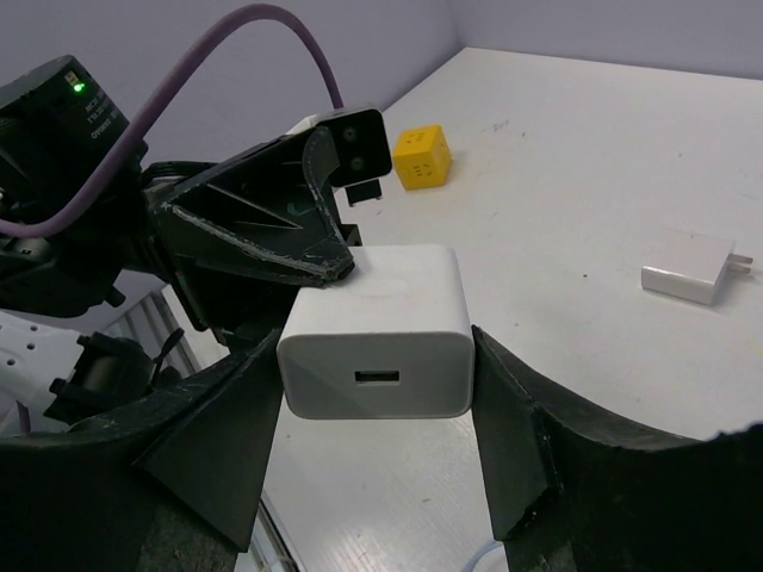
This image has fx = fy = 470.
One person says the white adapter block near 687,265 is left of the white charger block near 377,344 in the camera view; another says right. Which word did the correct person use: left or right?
right
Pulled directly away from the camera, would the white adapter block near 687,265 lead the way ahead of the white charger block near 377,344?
yes
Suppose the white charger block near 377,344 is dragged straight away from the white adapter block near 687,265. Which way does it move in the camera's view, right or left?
left
